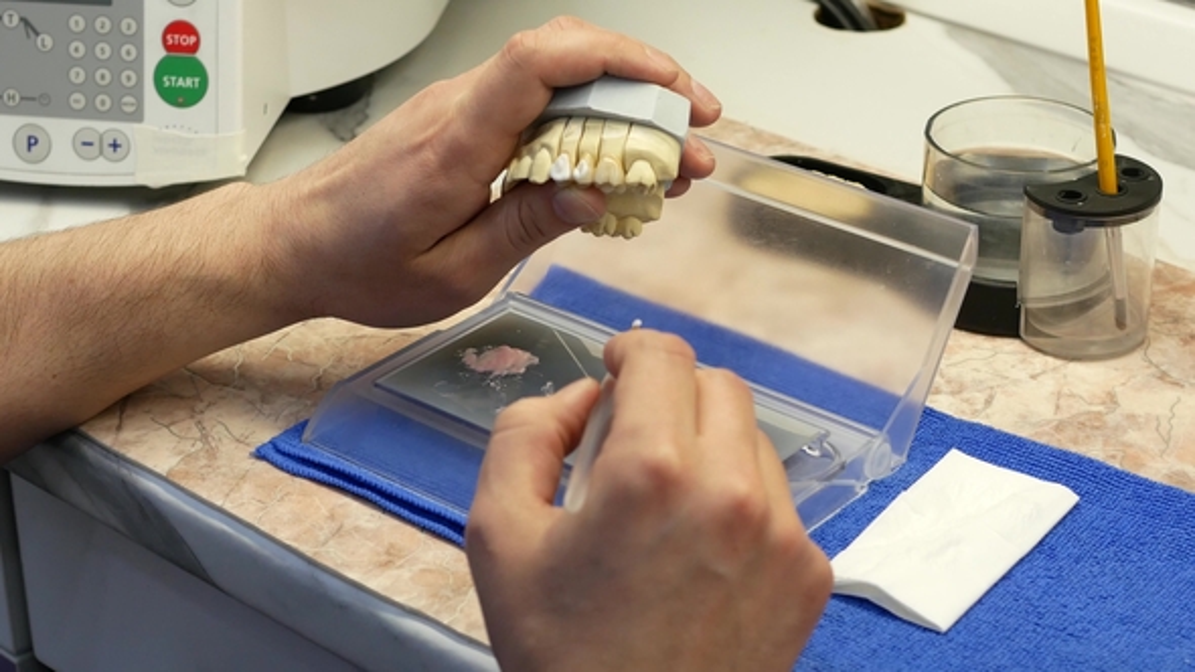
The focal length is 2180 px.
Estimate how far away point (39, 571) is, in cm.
87.4
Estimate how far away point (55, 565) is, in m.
0.865
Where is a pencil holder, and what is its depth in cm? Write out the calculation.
Position in the image: (1088, 264)
Edge pixels: (1066, 357), (1117, 156)
Span in pixels = sqrt((1117 - 1066)^2 + (357 - 156)^2) = 207 px
Physical span: about 8.3 cm
Distance from the camera = focal length * physical span / span in pixels = 2180 * 8.3 / 207 = 87.4 cm
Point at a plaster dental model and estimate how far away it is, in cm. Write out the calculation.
Position in the image: (608, 148)
Edge pixels: (515, 152), (683, 146)
Span in pixels = sqrt((683 - 515)^2 + (152 - 146)^2) = 168 px
Physical span: about 5.8 cm
Distance from the camera = focal length * physical span / span in pixels = 2180 * 5.8 / 168 = 75.3 cm
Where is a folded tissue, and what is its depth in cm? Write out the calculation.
Position in the image: (948, 539)
Edge pixels: (839, 594), (1058, 484)
Span in pixels = sqrt((1058 - 839)^2 + (594 - 484)^2) = 245 px
Physical span: about 8.6 cm
Distance from the camera = focal length * physical span / span in pixels = 2180 * 8.6 / 245 = 76.5 cm
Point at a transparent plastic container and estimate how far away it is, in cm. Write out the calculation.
Position in the image: (742, 310)
Edge pixels: (329, 395), (961, 298)
Span in pixels = sqrt((961 - 329)^2 + (395 - 298)^2) = 639 px
Physical span: about 25.0 cm
Distance from the camera = focal length * physical span / span in pixels = 2180 * 25.0 / 639 = 85.3 cm
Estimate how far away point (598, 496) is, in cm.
62.0
